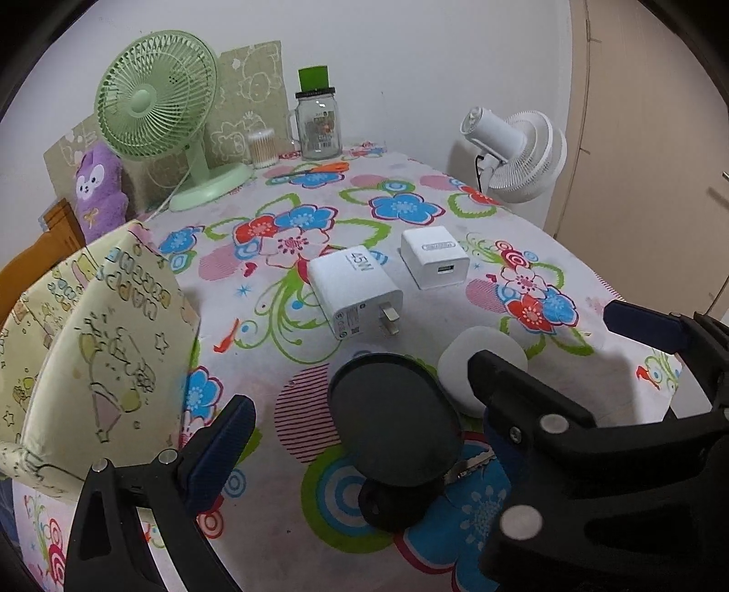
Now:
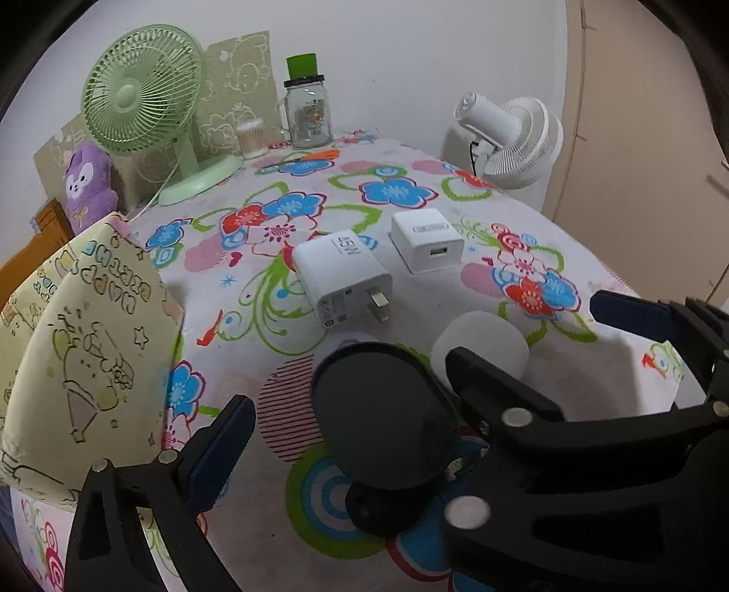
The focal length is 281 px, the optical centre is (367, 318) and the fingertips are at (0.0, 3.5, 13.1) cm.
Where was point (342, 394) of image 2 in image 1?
[358, 400]
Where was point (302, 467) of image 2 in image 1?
[317, 468]
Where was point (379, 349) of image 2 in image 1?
[391, 359]
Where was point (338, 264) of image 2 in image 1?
[352, 279]
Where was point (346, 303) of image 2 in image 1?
[359, 317]
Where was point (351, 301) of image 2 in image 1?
[365, 315]
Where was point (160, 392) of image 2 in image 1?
[178, 396]
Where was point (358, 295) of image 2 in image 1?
[371, 309]
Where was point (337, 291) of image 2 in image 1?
[352, 305]
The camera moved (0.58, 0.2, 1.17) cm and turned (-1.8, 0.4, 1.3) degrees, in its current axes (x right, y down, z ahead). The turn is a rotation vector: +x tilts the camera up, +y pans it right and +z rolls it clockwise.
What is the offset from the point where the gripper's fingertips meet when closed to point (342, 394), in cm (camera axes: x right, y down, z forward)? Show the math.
Match in image 1: (358, 400)
Lens distortion: small
Corrected for the turn = (358, 400) rotated by (1.8, -0.4, -1.3) degrees = (358, 391)
Parallax in x = 358 - 342 = 16 px
Pixels from centre = 358 - 367 = -9 px
Depth = (focal length × move right - pixels from centre × move ahead) / parallax = (281 × 0.58 - (-9) × 1.17) / 16 = (162.98 - (-10.53)) / 16 = 173.51 / 16 = 10.8 cm
Right of the camera = (x - centre x) × depth / focal length = (342 - 367) × 10.8 / 281 = -1.0 cm
Down from the camera = (y - centre y) × depth / focal length = (394 - 318) × 10.8 / 281 = 2.9 cm
Offset = (right, down, depth) - fingertips = (-1.0, 2.9, 10.8) - (0.0, 3.5, 13.1) = (-1.0, -0.6, -2.3) cm
Between the fingers? maybe
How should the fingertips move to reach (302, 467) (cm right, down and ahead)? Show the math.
Match in image 1: (317, 468)
Lens distortion: too large to triangulate
Depth ≈ 11.2 cm
Right of the camera ≈ -2.9 cm
Down from the camera ≈ 6.7 cm
Offset = (right, down, depth) - fingertips = (-2.9, 6.7, 11.2) - (0.0, 3.5, 13.1) = (-2.9, 3.2, -1.9) cm
Between the fingers? no
